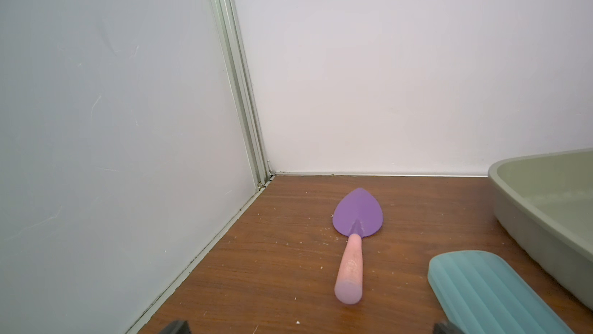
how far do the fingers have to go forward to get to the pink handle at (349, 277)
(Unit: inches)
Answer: 4.2 in forward.
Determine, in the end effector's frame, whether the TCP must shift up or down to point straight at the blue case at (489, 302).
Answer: Shift down.
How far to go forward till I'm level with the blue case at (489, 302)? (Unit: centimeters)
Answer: 8.8 cm in the pointing direction.
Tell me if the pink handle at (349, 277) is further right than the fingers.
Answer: Yes
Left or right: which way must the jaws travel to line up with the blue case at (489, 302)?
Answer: From what I can see, right.
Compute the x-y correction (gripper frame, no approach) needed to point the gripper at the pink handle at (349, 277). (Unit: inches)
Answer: Go 1.5 in right and 3.7 in down.
